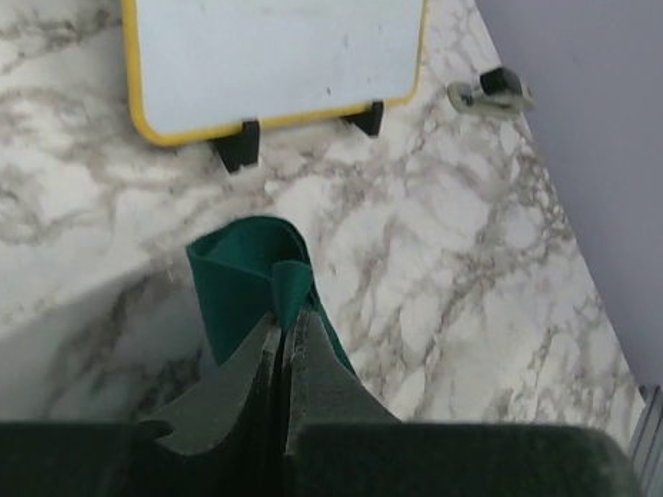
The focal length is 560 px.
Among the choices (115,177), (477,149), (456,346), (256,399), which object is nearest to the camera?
(256,399)

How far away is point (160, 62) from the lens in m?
0.311

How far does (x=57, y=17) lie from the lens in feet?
1.084

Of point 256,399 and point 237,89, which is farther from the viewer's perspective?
point 237,89

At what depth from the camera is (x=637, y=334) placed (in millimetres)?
824

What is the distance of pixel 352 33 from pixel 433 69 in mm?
220

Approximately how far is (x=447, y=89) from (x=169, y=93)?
1.305ft

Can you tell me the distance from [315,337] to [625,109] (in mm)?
737

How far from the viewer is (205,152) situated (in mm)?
380

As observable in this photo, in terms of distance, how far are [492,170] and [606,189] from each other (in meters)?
0.213

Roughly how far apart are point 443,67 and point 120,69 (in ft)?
1.323

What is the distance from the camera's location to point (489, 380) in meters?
0.551

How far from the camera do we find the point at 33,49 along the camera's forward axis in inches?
12.40

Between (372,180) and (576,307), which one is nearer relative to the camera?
(372,180)

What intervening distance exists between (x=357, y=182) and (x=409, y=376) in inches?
6.72

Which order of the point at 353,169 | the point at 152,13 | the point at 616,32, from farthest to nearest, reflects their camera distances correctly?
the point at 616,32
the point at 353,169
the point at 152,13

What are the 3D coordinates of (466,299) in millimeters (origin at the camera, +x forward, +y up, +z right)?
(558, -50, 134)

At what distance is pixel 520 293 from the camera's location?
2.093ft

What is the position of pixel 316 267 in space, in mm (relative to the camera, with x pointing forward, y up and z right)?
(427, -15, -12)

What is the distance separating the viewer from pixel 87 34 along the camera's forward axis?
1.119 feet

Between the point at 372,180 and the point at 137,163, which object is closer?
the point at 137,163

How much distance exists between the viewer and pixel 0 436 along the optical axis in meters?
0.032

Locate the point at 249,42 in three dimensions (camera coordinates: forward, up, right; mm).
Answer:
(357, 132, -53)
